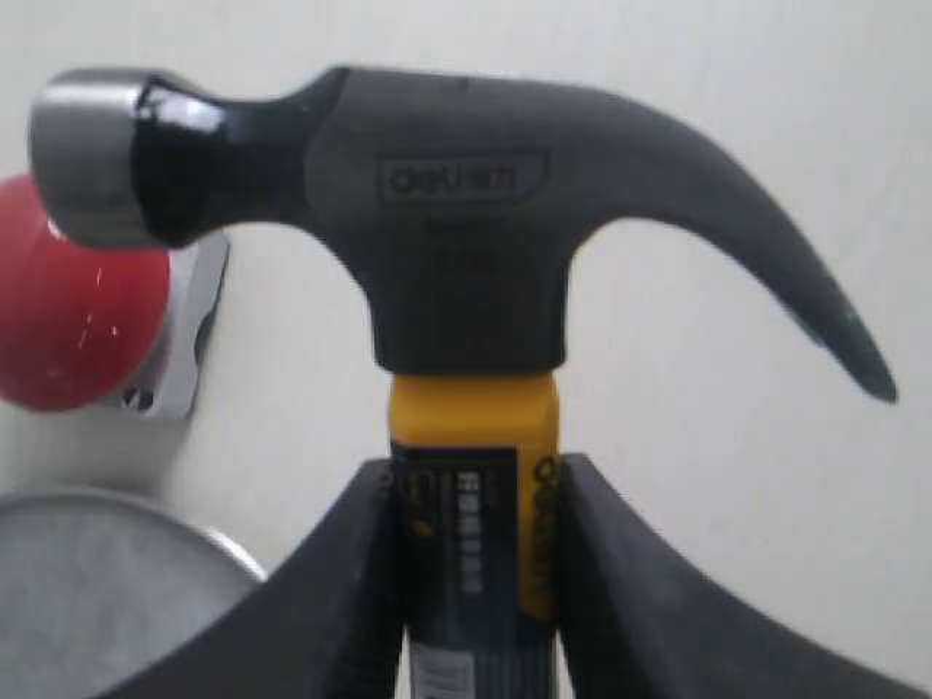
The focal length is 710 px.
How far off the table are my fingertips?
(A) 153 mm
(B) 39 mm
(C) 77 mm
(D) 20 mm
A

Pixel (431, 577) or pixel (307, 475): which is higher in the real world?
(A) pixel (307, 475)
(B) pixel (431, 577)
B

